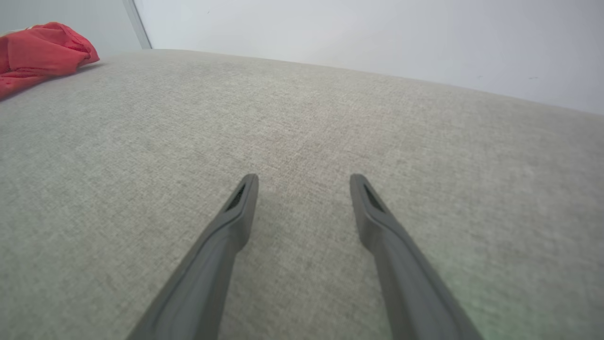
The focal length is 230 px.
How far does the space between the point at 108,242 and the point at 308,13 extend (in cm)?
50.1

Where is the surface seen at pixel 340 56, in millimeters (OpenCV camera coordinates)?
(82, -226, 465)

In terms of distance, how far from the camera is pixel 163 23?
0.70 meters

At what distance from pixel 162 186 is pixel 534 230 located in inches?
6.81

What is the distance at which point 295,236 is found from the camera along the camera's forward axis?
3.72 inches

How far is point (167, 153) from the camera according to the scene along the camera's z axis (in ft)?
0.47

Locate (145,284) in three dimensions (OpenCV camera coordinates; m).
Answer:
(-0.058, 0.044, 0.084)

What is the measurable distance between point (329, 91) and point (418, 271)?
0.17 meters

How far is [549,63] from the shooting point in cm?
30.8

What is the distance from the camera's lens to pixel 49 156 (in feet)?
0.49

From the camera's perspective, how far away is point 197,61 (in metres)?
0.31

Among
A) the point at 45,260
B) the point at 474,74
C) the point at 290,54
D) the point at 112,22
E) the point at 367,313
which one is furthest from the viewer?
the point at 112,22

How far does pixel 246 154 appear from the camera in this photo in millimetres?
138

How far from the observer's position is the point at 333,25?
1.443 ft

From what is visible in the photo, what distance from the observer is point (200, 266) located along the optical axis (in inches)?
2.61

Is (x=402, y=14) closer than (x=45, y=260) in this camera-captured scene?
No

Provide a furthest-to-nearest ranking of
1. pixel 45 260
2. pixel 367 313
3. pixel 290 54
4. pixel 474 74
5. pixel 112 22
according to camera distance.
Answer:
pixel 112 22 > pixel 290 54 > pixel 474 74 > pixel 45 260 > pixel 367 313

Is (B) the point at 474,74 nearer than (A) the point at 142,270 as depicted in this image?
No

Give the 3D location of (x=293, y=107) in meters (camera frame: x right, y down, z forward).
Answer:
(-0.005, -0.048, 0.184)

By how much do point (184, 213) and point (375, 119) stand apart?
0.13 meters

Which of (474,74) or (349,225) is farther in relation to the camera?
(474,74)

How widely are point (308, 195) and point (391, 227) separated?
44mm

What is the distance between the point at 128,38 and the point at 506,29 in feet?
3.20
